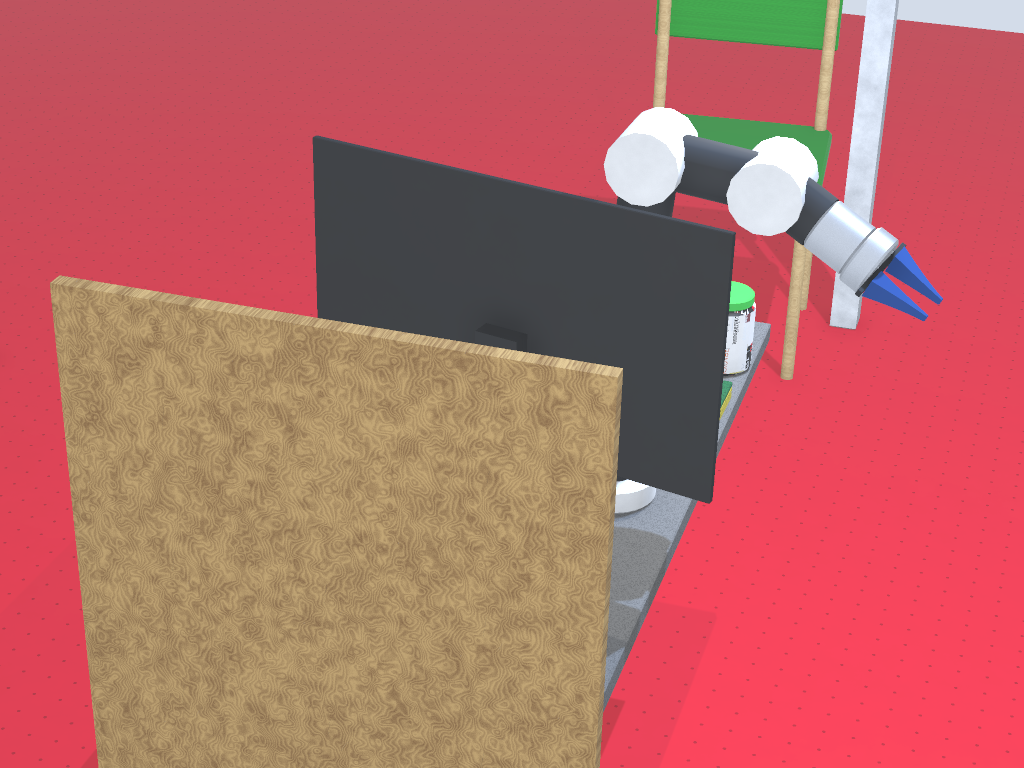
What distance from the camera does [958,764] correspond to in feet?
9.80

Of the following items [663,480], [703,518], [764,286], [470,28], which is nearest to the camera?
[663,480]

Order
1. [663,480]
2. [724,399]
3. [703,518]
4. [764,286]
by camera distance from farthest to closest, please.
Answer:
[764,286] > [703,518] > [724,399] > [663,480]

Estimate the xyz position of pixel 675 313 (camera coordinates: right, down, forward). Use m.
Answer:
(0.179, -0.077, 2.017)

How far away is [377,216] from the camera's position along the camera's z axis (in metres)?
2.17

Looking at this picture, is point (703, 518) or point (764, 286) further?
point (764, 286)

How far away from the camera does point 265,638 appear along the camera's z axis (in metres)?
2.02

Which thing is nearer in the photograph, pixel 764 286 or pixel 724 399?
pixel 724 399

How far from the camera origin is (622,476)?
7.031ft

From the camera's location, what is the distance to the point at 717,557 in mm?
3513

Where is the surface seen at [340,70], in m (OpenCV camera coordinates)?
(-0.561, -1.026, 6.047)

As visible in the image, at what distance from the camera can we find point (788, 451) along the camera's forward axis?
388.2 cm

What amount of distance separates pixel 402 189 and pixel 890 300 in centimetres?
57.3

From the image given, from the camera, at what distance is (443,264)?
2.15 metres

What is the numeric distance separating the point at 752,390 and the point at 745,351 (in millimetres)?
1492

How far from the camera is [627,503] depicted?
230.8 centimetres

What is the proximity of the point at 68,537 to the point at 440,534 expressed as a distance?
5.945 feet

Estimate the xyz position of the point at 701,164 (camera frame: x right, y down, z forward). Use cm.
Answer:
(21.7, -25.1, 211.2)

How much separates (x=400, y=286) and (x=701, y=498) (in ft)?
1.43

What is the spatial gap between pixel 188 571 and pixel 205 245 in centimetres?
283.8

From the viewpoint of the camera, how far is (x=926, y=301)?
456.3 cm

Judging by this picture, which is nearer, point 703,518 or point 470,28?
point 703,518

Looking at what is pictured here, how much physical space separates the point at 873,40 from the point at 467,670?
8.298 feet
